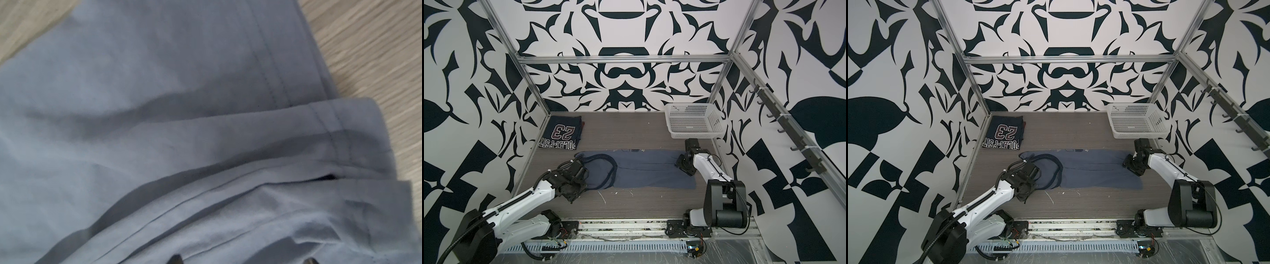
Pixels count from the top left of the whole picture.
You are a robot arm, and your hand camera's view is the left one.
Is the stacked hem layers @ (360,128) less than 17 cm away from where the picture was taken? yes
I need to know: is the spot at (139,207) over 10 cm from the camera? yes
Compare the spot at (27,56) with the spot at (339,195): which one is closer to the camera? It's the spot at (339,195).
